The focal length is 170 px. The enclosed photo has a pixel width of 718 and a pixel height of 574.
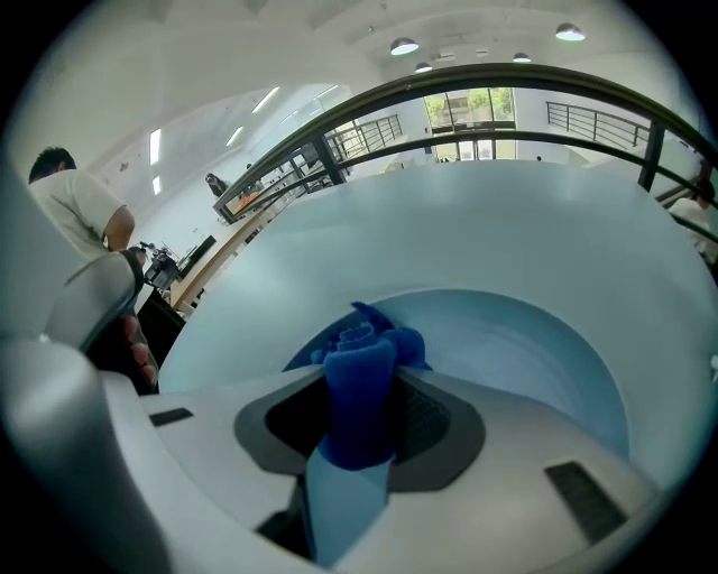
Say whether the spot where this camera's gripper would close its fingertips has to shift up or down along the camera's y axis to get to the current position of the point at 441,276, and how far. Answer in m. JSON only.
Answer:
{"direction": "up", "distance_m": 0.057}

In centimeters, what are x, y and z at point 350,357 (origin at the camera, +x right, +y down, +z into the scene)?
(-0.4, 3.9, 8.0)

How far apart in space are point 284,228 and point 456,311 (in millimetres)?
499

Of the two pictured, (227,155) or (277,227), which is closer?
(277,227)

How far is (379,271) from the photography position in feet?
0.682

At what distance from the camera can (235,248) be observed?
890 mm

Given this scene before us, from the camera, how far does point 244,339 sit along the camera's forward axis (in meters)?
0.218

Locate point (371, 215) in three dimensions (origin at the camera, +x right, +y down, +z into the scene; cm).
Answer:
(2.4, -12.5, 31.1)

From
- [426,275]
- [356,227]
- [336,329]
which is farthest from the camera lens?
[356,227]

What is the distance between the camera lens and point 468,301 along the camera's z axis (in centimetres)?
11.4

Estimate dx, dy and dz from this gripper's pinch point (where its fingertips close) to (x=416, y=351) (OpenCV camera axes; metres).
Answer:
(0.047, -0.004, 0.001)

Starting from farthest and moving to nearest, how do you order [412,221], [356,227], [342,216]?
[342,216]
[356,227]
[412,221]

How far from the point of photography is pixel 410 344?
107 mm

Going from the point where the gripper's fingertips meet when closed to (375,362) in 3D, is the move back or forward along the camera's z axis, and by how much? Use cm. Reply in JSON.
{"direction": "back", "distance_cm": 2.6}

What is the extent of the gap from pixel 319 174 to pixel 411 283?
0.898 meters

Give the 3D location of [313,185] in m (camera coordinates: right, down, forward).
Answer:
(-0.827, -1.715, 2.736)

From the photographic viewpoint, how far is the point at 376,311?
0.140m

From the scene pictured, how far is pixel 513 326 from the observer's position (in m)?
0.096

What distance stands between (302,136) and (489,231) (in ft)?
2.829

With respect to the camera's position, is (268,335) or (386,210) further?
(386,210)

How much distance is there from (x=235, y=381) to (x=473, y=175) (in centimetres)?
56.5

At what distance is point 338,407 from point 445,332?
0.315 feet

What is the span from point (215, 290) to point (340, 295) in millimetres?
431

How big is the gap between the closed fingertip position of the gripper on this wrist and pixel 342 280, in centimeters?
12.7

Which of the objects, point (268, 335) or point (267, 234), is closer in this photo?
point (268, 335)

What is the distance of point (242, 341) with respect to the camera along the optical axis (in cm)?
21.6

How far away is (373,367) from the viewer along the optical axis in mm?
79
